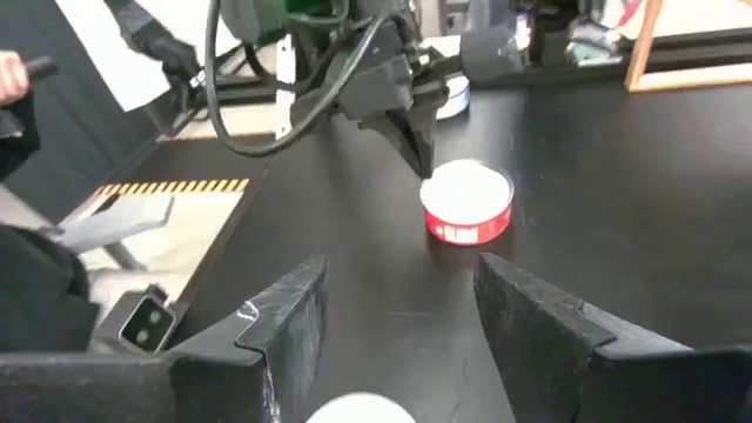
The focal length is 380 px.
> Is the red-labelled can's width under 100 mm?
Yep
